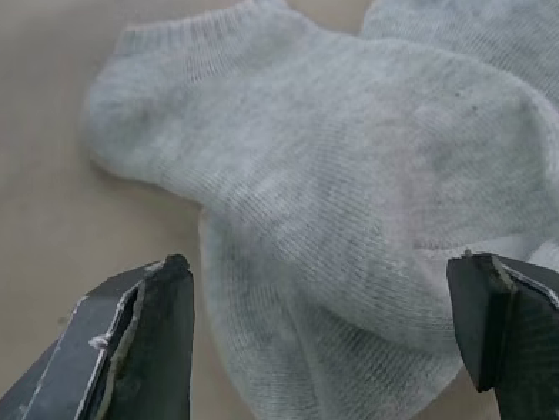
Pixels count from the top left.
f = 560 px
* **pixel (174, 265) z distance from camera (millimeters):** 87
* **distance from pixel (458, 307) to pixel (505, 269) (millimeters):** 12
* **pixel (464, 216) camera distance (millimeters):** 127
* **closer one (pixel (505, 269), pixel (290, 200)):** pixel (505, 269)
